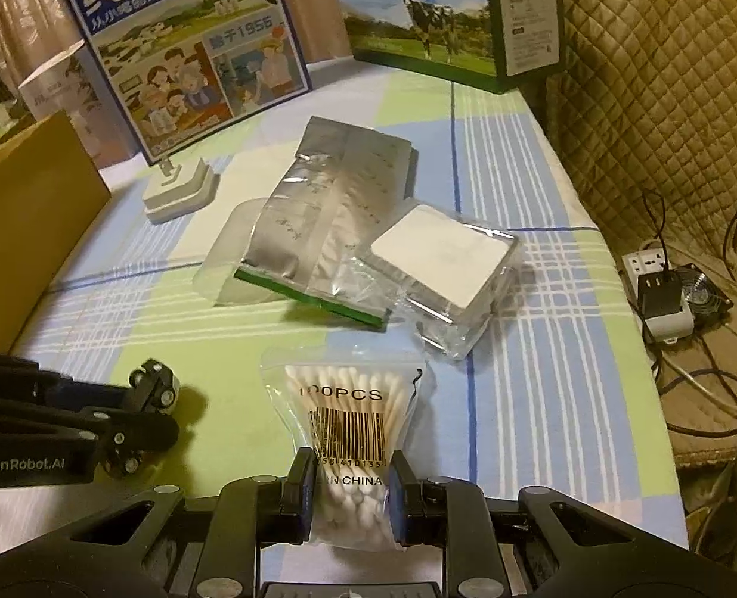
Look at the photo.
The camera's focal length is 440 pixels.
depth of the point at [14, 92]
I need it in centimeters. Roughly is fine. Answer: 141 centimeters
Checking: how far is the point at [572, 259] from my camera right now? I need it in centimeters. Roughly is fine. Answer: 25 centimeters
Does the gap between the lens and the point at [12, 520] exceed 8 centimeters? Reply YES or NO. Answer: YES
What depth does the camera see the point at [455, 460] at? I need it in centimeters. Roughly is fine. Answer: 18 centimeters
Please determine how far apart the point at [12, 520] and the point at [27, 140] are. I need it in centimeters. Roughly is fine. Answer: 35 centimeters
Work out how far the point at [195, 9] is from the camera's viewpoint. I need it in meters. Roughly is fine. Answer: 0.39 meters
